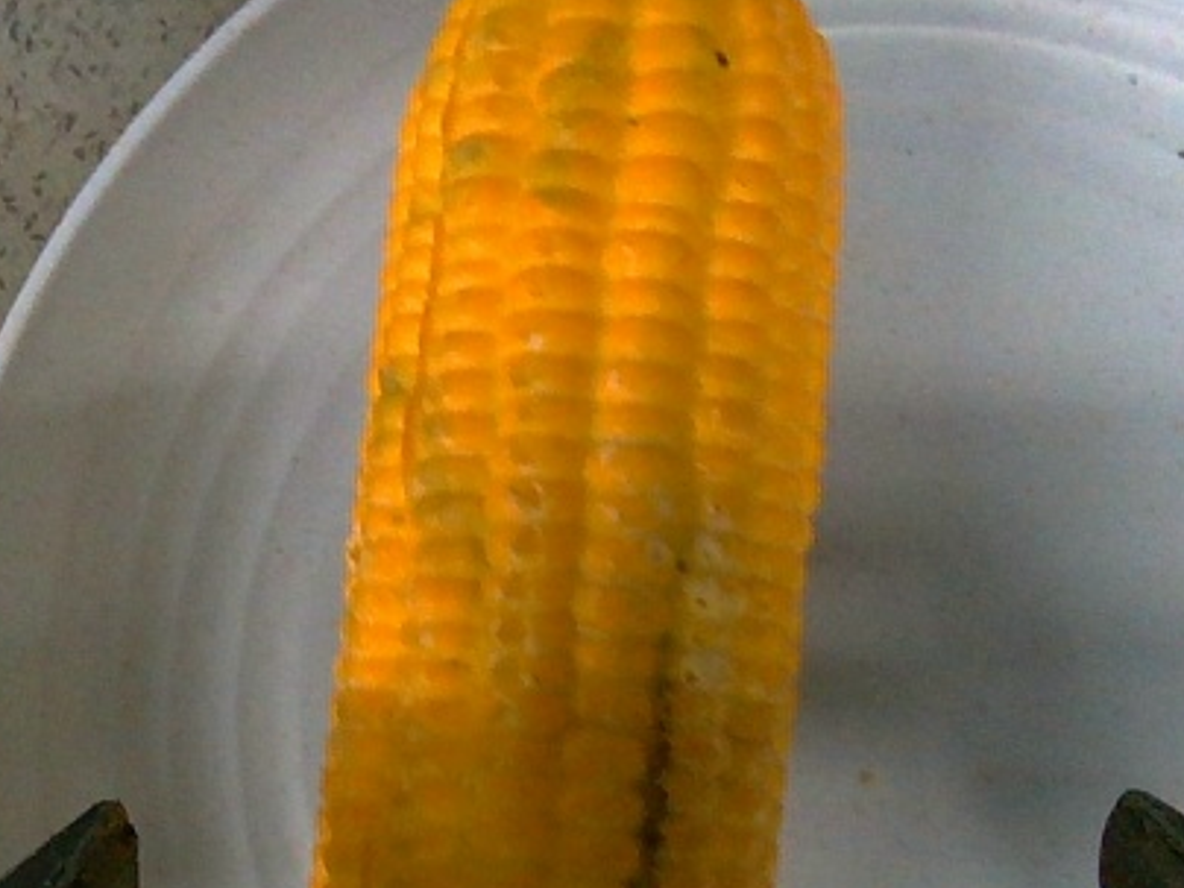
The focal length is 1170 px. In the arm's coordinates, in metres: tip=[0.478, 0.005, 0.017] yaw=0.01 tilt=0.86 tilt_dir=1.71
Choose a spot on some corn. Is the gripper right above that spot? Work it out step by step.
Corn: at (593, 611)
Going straight down, the gripper lands at: (611, 829)
Offset right in the image ≈ -0.001 m
Offset up in the image ≈ 0.018 m
Image right, in the arm's axes = (cos(yaw), sin(yaw)) = (cos(0.01), sin(0.01)) = (1.000, 0.010)
Image up, in the arm's axes = (-sin(yaw), cos(yaw)) = (-0.010, 1.000)
Move = offset right × image right + offset up × image up = -0.001 × (1.000, 0.010) + 0.018 × (-0.010, 1.000) = (-0.001, 0.018) m
Goal = tip + move = (0.478, 0.005) + (-0.001, 0.018) = (0.477, 0.023) m
Distance to move = √((-0.001)² + 0.018²) = 0.018 m
Lined up (within 0.02 m)? 0.018 < 0.02, so yes
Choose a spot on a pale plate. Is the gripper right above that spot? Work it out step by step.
Pale plate: at (1050, 441)
Going straight down, the gripper lands at: (611, 829)
Offset right in the image ≈ 0.054 m
Offset up in the image ≈ 0.051 m
Image right, in the arm's axes = (cos(yaw), sin(yaw)) = (cos(0.01), sin(0.01)) = (1.000, 0.010)
Image up, in the arm's axes = (-sin(yaw), cos(yaw)) = (-0.010, 1.000)
Move = offset right × image right + offset up × image up = 0.054 × (1.000, 0.010) + 0.051 × (-0.010, 1.000) = (0.053, 0.052) m
Goal = tip + move = (0.478, 0.005) + (0.053, 0.052) = (0.531, 0.057) m
Distance to move = √(0.053² + 0.052²) = 0.074 m
Lined up (within 0.02 m)? 0.074 ≥ 0.02, so no
